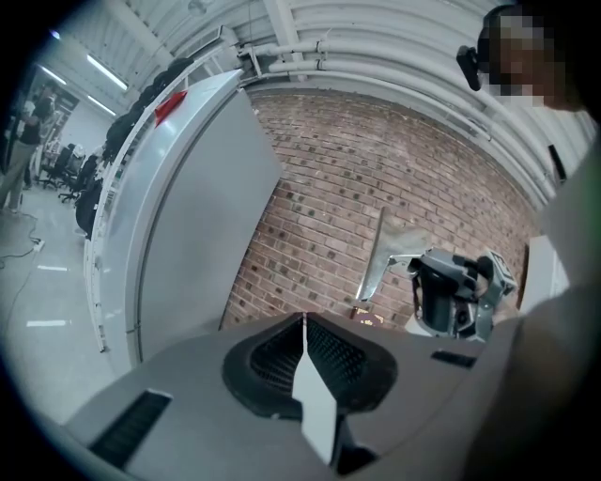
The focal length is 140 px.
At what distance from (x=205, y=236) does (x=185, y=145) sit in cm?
29.7

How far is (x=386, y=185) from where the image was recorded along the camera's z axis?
704 millimetres

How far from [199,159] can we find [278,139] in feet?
2.527

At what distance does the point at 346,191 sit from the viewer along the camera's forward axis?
74.3 cm

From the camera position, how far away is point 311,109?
882mm

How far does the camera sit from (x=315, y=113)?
86.7 centimetres

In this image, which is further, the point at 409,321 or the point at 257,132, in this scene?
the point at 409,321

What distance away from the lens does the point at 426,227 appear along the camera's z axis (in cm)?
63.1

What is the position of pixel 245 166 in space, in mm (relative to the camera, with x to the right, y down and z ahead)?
(-220, -287, 489)

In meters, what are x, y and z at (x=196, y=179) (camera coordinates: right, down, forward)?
(-0.304, -0.176, 0.333)

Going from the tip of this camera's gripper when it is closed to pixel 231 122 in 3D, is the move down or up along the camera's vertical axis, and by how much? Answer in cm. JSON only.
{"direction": "up", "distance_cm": 42.5}

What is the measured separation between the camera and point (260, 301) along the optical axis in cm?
75.1

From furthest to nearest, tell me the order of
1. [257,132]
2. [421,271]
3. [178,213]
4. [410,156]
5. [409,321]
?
[410,156] > [409,321] > [257,132] > [178,213] > [421,271]

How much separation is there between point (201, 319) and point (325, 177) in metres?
1.001

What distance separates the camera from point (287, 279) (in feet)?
2.426

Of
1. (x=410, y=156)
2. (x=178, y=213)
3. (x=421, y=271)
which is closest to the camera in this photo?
(x=421, y=271)

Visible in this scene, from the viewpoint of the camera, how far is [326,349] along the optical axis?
7.8 cm

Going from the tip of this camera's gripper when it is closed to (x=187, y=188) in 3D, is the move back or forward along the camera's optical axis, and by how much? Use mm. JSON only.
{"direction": "forward", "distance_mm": 207}

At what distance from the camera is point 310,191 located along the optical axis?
0.783m

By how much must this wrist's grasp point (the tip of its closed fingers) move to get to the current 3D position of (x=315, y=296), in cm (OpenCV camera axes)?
(6.3, 23.6, 59.1)

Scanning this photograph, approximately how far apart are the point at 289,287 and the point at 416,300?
633mm

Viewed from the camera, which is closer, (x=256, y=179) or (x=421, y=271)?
(x=421, y=271)

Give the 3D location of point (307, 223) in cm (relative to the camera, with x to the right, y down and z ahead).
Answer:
(2.8, -9.6, 76.1)

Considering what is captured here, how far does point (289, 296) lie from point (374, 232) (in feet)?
1.841

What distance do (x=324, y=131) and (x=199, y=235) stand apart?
976 mm

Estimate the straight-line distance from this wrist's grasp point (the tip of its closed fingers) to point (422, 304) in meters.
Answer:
0.169

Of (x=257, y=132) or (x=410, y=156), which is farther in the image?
(x=410, y=156)
